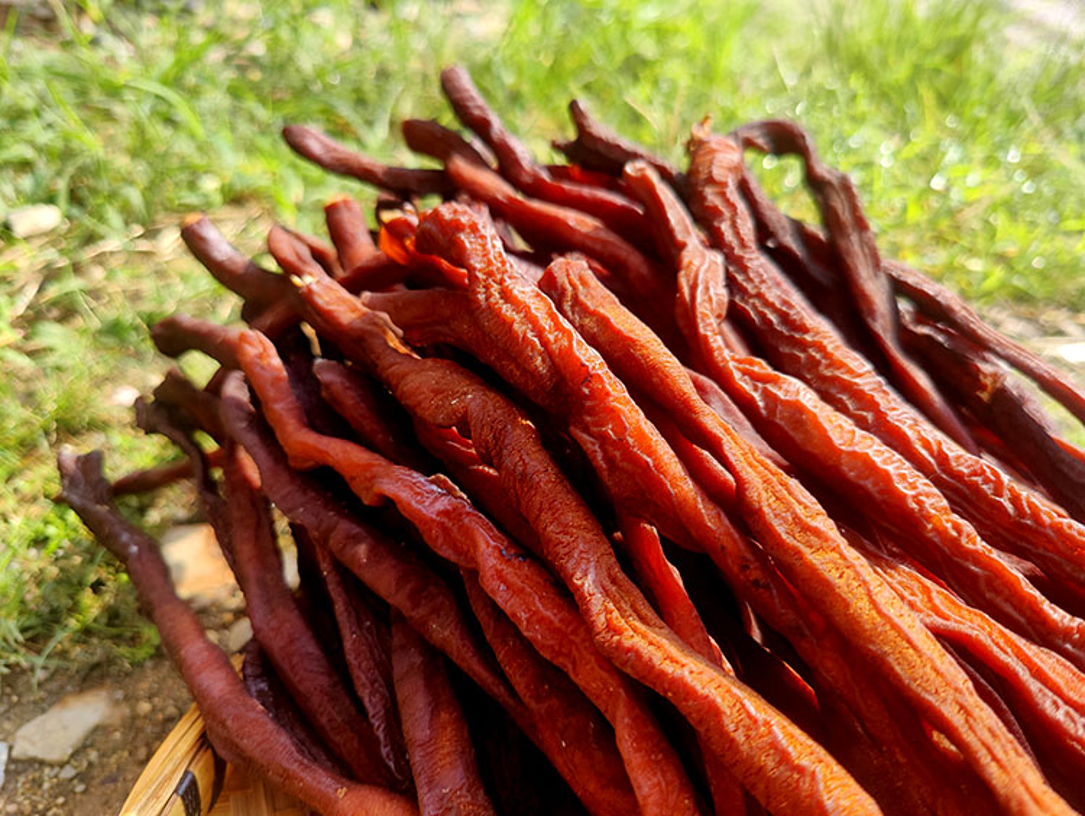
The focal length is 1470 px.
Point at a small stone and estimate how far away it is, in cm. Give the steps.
Location: (62, 727)
Edge pixels: (13, 758), (112, 695)
Size in pixels = √((112 − 13)² + (758 − 695)²) = 117 px
Physical size ≈ 6.0 cm
Distance = focal length × physical size ÷ size in pixels = 1470 × 6.0 ÷ 117 = 75.4 cm
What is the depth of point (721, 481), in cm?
59.5
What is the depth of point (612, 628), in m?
0.555
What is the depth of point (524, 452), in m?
0.602
